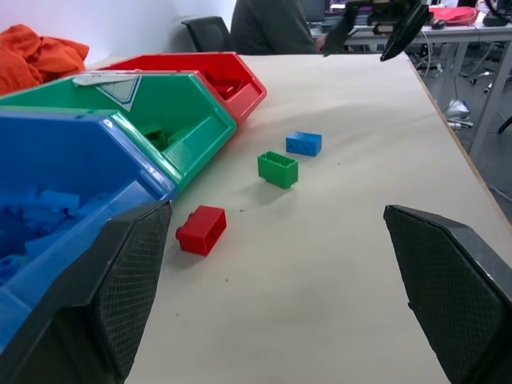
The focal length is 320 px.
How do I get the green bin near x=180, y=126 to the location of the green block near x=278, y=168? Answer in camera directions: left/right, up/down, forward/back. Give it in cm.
right: 9.7 centimetres; down: 5.0 centimetres; back: 6.9 centimetres

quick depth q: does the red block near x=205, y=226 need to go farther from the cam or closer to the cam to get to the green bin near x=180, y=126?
farther

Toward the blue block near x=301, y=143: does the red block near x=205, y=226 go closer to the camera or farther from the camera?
farther

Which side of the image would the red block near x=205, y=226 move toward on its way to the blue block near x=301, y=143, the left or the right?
right

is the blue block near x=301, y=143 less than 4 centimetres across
yes

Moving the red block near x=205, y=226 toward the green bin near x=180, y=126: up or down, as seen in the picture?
up

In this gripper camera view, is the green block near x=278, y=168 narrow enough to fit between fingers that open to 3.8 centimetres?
yes

